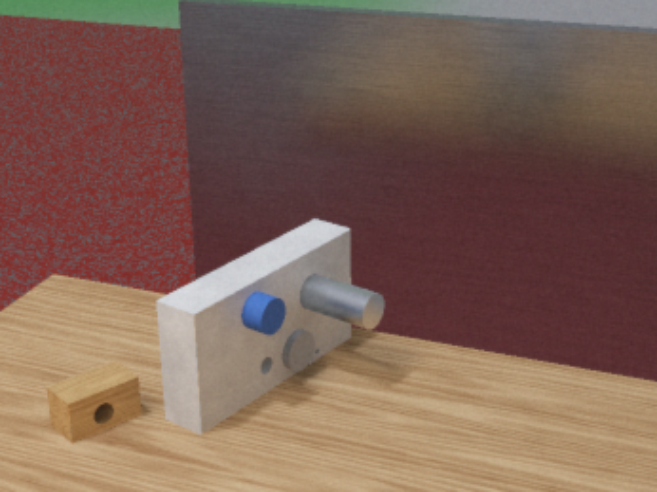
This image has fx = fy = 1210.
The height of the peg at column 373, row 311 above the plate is 0.06 m.
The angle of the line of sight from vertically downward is 66°.
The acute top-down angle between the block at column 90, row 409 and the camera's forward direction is 50°.
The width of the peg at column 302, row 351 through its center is 0.03 m.
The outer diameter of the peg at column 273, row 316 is 0.03 m.
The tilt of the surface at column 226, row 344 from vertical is 0°.
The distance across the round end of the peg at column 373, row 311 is 0.03 m.
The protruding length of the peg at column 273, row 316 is 0.02 m.
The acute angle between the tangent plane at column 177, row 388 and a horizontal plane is 90°.
